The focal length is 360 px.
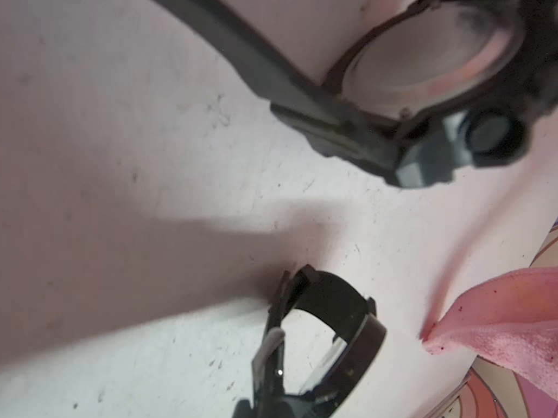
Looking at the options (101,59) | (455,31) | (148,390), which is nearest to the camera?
(101,59)

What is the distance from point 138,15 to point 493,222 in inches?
11.93

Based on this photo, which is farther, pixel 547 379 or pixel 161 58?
pixel 547 379

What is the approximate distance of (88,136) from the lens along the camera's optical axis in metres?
0.065

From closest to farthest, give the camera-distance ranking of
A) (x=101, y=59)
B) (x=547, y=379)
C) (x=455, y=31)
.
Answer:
(x=101, y=59) < (x=455, y=31) < (x=547, y=379)

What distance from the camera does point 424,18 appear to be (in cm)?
9.1

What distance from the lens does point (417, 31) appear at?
88 mm

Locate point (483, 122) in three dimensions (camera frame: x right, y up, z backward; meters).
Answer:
(0.037, 0.015, -0.068)

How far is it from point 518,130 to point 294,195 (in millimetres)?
60

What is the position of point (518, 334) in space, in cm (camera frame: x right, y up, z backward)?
(14.1, -7.0, -22.3)

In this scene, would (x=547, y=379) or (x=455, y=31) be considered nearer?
(x=455, y=31)

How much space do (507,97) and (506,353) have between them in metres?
0.222

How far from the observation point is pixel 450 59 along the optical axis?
3.08 inches

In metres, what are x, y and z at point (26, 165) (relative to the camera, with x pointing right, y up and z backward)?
(-0.044, 0.007, -0.061)

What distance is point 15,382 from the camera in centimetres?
7.8

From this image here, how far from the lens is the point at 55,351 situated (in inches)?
3.21

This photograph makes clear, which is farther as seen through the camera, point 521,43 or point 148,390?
point 148,390

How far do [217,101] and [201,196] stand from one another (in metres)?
0.022

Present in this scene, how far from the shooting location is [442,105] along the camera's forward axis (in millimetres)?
72

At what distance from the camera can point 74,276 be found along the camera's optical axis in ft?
0.250

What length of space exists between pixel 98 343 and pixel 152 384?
28mm

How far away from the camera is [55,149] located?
63 mm

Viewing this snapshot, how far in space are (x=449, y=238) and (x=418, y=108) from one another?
0.188 meters
